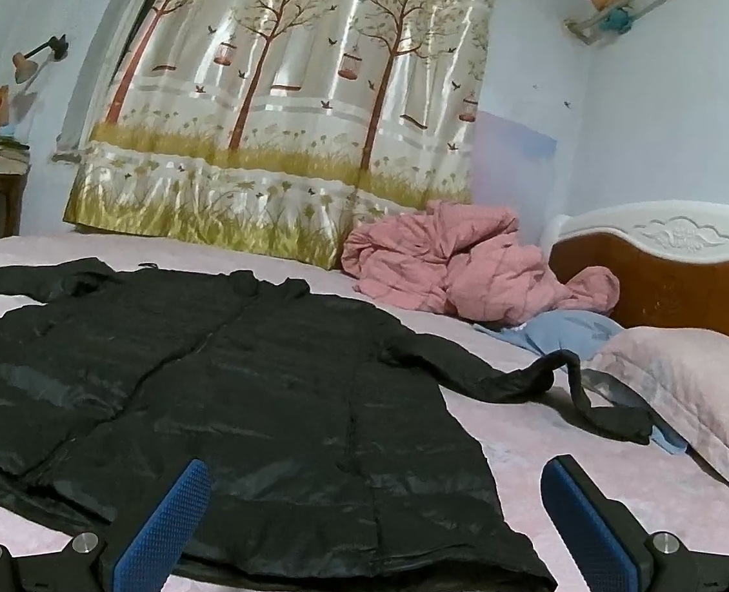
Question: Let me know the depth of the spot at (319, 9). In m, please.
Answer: 1.28

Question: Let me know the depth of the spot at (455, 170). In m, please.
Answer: 1.48

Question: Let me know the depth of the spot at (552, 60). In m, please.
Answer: 1.48

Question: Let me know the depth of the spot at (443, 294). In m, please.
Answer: 1.11

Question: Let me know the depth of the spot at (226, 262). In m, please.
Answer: 1.12

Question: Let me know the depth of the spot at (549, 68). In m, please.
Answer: 1.48

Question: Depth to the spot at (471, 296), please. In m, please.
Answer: 1.01

